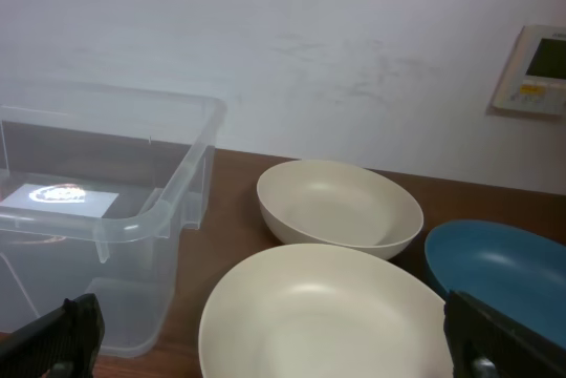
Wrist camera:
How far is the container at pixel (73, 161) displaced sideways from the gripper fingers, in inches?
10.2 inches to the left.
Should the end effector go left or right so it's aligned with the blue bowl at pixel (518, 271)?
Confirmed: right.
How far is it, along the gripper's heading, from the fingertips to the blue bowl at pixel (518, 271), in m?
Approximately 0.233 meters.
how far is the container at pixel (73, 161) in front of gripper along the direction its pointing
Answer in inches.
Estimated 14.0 inches.
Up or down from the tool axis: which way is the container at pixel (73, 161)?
In the gripper's frame, the vertical direction toward the container at pixel (73, 161) is down.
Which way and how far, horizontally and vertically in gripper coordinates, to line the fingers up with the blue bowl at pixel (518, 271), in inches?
It's 11.0 inches to the right and 6.7 inches down in the gripper's frame.
